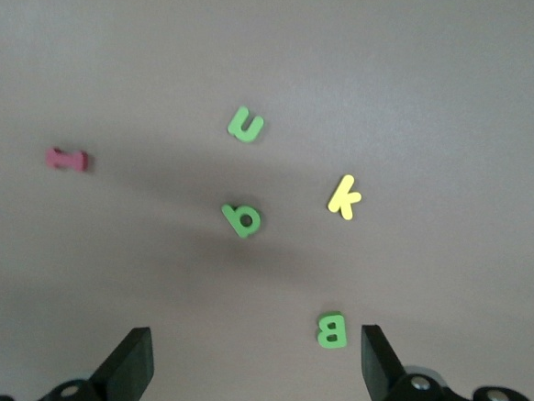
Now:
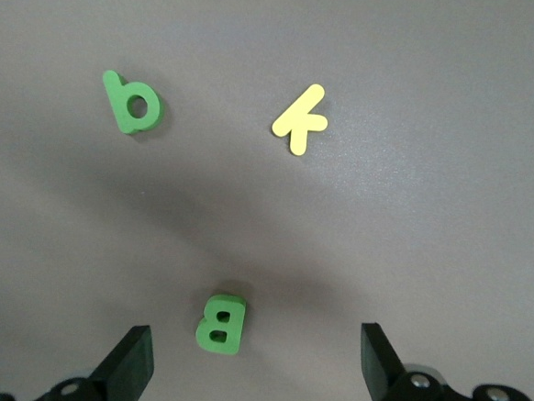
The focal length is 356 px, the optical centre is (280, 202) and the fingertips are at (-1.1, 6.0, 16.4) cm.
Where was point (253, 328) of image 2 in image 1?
[351, 327]
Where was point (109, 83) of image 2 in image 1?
[226, 211]
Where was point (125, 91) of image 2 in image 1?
[236, 213]
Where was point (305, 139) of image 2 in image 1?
[350, 209]
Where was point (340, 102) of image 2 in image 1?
[366, 180]
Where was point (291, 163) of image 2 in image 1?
[345, 226]
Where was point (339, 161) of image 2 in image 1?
[376, 217]
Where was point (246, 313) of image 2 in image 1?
[345, 320]
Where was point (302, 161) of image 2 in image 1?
[352, 223]
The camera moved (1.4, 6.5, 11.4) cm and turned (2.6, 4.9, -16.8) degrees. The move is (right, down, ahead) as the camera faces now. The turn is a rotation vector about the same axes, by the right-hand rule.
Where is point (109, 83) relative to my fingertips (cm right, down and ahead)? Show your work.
Same point in image 1: (226, 211)
Lens distortion: small
Corrected for the turn = (226, 211) rotated by (-2.6, -4.9, 16.8) degrees = (192, 206)
Shift in y = 206 − 83 = 123 px
Pixels from centre = 206 − 202 = 4 px
Depth = (focal length × move down − pixels from centre × move ahead) / shift = (356 × 6.5 − 4 × 11.4) / 123 = (2314 − 45.6) / 123 = 2268.4 / 123 = 18.4 cm
Right of the camera = (x − centre x) × depth / focal length = (109 − 280) × 18.4 / 356 = -8.8 cm
Down from the camera = (y − centre y) × depth / focal length = (83 − 202) × 18.4 / 356 = -6.2 cm
From the fingertips = (right, down, depth) − fingertips = (-8.8, -6.2, 18.4) − (-1.1, 6.0, 16.4) = (-7.7, -12.2, 2.0) cm
If I closed now, would that point be between the fingertips? no
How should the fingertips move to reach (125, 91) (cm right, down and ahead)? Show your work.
Same point in image 1: (236, 213)
Lens distortion: small
Corrected for the turn = (236, 213) rotated by (-2.6, -4.9, 16.8) degrees = (201, 211)
Shift in y = 211 − 91 = 120 px
Pixels from centre = 211 − 202 = 9 px
Depth = (focal length × move down − pixels from centre × move ahead) / shift = (356 × 6.5 − 9 × 11.4) / 120 = (2314 − 102.6) / 120 = 2211.4 / 120 = 18.4 cm
Right of the camera = (x − centre x) × depth / focal length = (125 − 280) × 18.4 / 356 = -8.0 cm
Down from the camera = (y − centre y) × depth / focal length = (91 − 202) × 18.4 / 356 = -5.7 cm
From the fingertips = (right, down, depth) − fingertips = (-8.0, -5.7, 18.4) − (-1.1, 6.0, 16.4) = (-6.9, -11.7, 2.0) cm
If I closed now, would that point be between the fingertips? no
